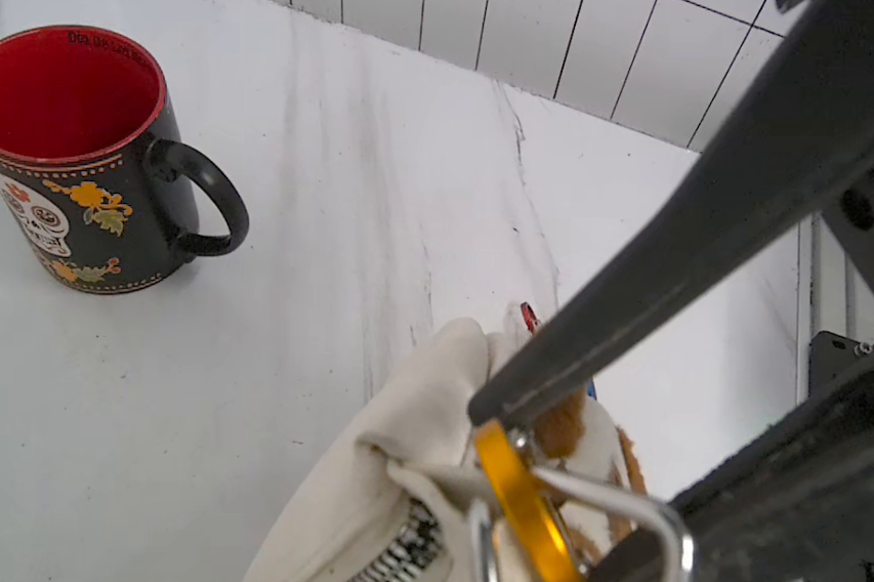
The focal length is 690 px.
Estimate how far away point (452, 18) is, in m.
0.631
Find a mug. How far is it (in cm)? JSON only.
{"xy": [61, 95], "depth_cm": 40.0}
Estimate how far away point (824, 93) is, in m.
0.067
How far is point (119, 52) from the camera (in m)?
0.391
